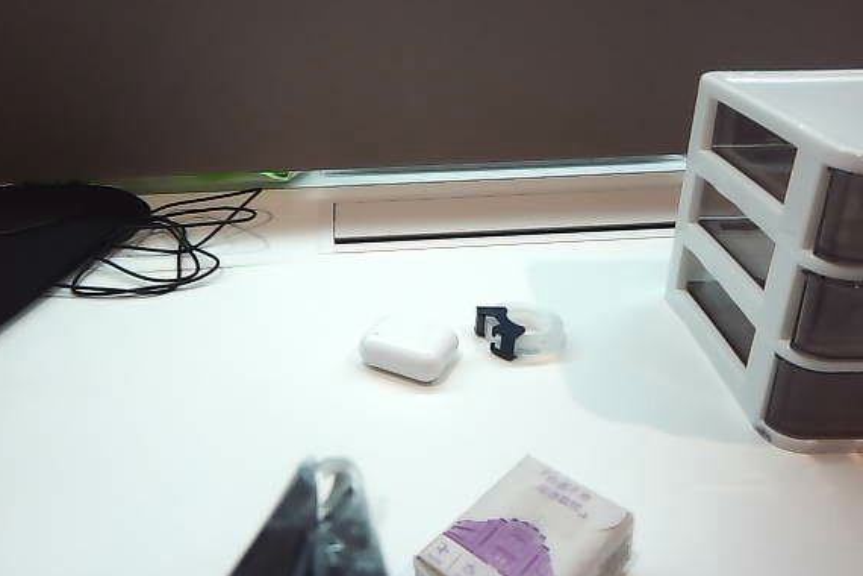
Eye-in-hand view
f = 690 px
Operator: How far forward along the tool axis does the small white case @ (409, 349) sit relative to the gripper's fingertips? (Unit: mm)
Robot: 255 millimetres
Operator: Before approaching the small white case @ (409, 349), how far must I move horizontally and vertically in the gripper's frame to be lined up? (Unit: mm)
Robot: right by 18 millimetres and down by 187 millimetres
